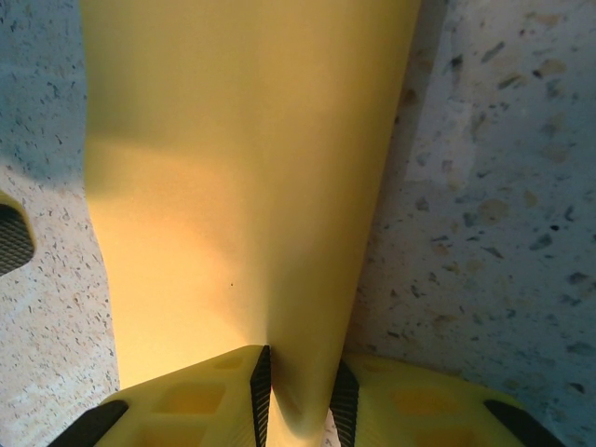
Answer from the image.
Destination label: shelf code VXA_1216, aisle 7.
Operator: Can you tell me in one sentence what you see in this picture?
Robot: A yellow sheet of paper with a curved fold lies on a pale speckled surface, with two yellow, black-tipped gripper fingers at its lower end.
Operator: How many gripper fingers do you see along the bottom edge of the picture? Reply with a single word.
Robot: Two
Operator: dist the paper located at (242, 168) to pixel (299, 31)?
Robot: I get 3.1 centimeters.
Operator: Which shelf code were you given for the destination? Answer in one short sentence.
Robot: The shelf code is VXA_1216.
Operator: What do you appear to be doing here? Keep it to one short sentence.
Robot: I appear to be folding a sheet of yellow paper.
